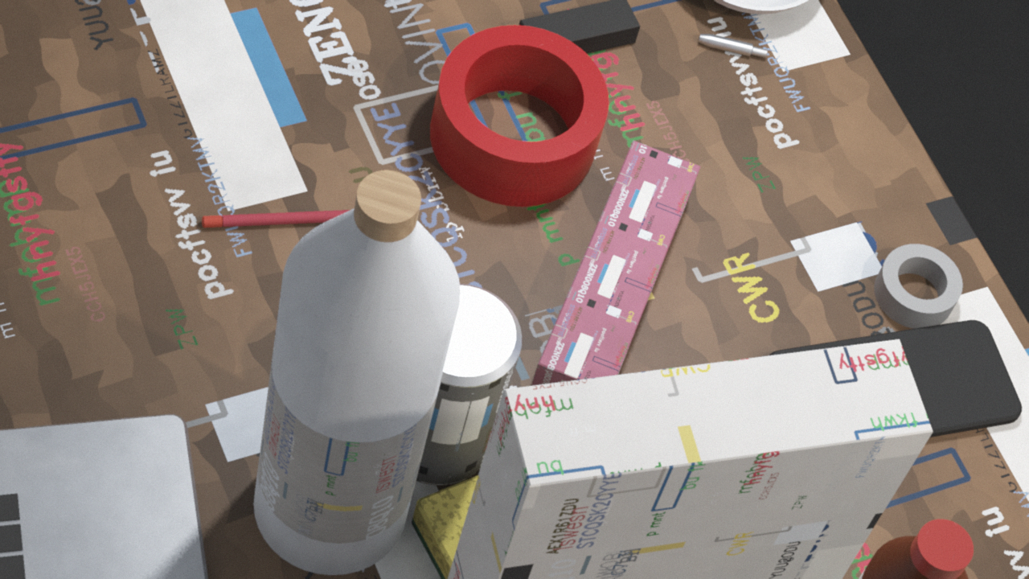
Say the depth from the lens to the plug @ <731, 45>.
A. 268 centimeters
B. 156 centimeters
B
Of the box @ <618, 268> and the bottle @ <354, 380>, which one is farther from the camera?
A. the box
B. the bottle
A
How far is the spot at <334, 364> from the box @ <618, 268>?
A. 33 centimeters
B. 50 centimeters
A
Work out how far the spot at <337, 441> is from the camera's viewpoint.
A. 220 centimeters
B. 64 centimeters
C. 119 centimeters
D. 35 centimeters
C
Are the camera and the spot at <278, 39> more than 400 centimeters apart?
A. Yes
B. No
B
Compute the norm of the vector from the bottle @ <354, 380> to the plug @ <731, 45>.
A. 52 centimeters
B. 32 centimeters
A
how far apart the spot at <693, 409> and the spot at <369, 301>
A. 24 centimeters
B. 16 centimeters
B
